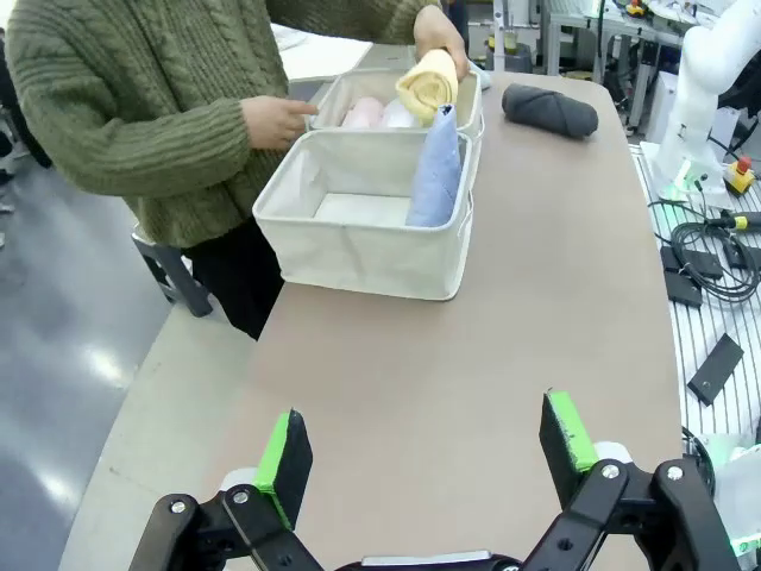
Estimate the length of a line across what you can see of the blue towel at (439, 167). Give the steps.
True size ≈ 5.9 cm
Endpoints: (419, 163), (460, 171)
Size in the image = √((460 − 419)² + (171 − 163)²) = 42 px
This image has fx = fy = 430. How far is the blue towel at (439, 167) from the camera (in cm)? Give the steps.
Distance from the camera = focal length × true size ÷ size in the image = 430 × 5.9 ÷ 42 = 60.4 cm
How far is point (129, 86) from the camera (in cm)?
48.2
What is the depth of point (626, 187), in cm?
70.3
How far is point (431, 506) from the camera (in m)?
0.44
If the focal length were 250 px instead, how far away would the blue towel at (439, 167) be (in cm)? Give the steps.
Distance from the camera = focal length × true size ÷ size in the image = 250 × 5.9 ÷ 42 = 35.1 cm
